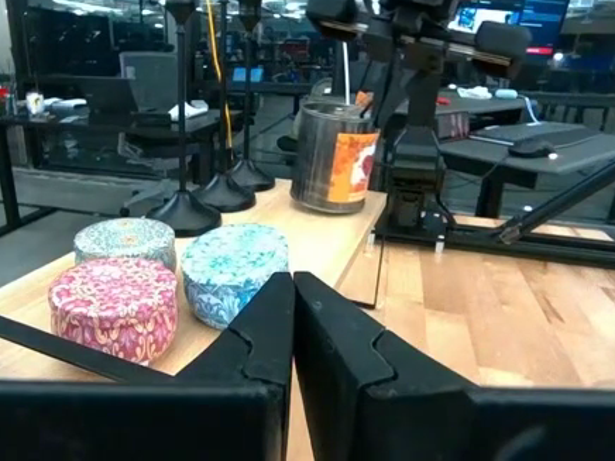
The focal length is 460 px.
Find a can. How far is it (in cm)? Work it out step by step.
Position in the image: (337, 136)
Opposite edges: (327, 212), (343, 103)
Apparent span = sqrt((343 - 327)^2 + (212 - 103)^2) = 110 px
Actual span ≈ 10.4 cm
Depth = focal length * actual span / apparent span = 460 * 10.4 / 110 = 43.5 cm
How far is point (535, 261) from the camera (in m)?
0.697
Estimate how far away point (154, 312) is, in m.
0.213
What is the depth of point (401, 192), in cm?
75.0
